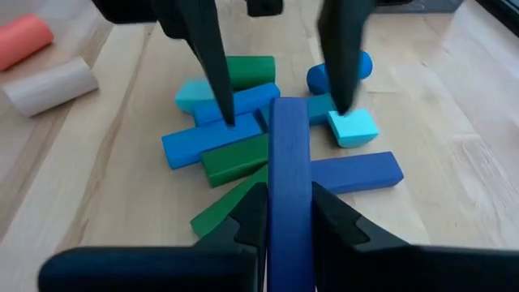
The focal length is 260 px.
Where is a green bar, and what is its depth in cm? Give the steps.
Position in the image: (231, 162)
Edge pixels: (233, 144), (244, 176)
Size in the image = sqrt((244 - 233)**2 + (176 - 144)**2) = 34 px
Actual size ~ 2.6 cm
Depth = focal length * actual size / size in the image = 260 * 2.6 / 34 = 19.9 cm
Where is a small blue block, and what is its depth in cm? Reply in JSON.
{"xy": [353, 126], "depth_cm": 21.7}
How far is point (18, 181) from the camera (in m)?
0.187
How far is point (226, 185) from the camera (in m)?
0.196
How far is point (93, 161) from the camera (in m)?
0.200
